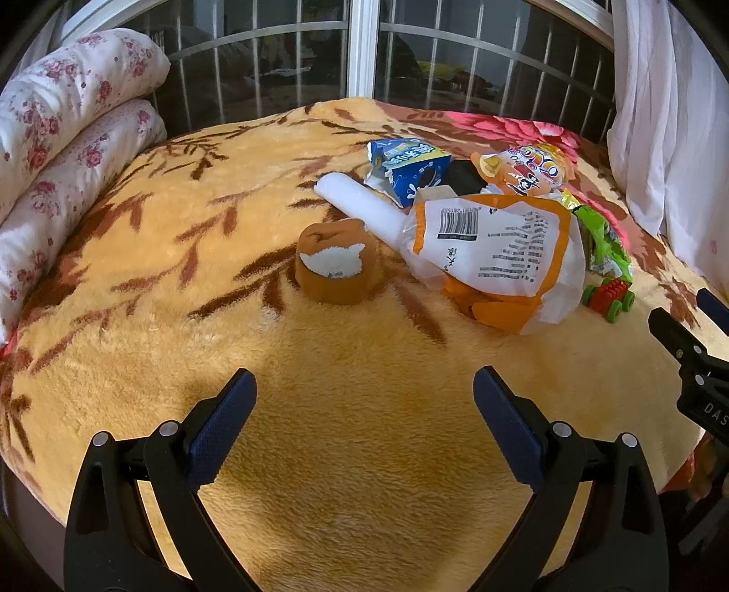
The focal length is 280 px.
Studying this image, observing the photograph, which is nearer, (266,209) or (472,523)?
(472,523)

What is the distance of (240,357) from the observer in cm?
13.6

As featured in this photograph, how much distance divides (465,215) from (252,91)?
695mm

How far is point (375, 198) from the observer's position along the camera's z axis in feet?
0.770

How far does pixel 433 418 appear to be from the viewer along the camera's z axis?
12.0 centimetres

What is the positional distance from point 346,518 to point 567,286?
145 millimetres

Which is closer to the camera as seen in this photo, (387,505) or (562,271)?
(387,505)

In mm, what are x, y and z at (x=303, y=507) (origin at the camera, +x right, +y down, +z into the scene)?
(-26, 87, 89)

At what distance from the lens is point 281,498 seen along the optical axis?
0.297ft

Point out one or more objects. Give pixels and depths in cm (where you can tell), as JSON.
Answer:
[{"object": "white roll", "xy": [360, 205], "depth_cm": 23.2}, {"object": "white-and-orange plastic bag", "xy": [497, 255], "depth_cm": 14.0}, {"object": "orange snack bag", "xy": [529, 171], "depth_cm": 20.2}, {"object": "green snack wrapper", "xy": [606, 246]}, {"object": "blue carton", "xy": [410, 166], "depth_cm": 23.4}, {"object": "blanket-covered bed", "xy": [182, 255], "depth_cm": 20.1}]

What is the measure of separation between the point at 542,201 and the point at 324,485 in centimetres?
18.4

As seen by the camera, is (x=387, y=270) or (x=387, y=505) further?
(x=387, y=270)

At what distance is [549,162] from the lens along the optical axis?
0.209 metres

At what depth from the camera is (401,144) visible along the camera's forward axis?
252 mm

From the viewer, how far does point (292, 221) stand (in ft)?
0.762

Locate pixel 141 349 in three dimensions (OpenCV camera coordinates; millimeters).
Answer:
(-138, 32, 129)

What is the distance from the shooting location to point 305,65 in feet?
1.632

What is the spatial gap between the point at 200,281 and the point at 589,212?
1.104 feet
